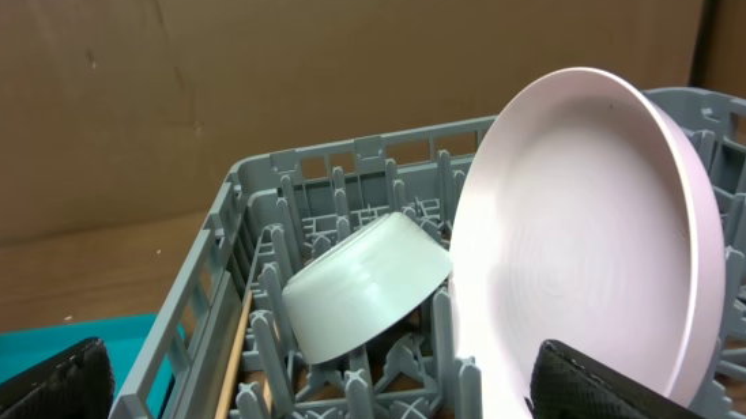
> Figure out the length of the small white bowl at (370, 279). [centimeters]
9.8
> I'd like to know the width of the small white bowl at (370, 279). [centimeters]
5.3
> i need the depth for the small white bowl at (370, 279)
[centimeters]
23.9
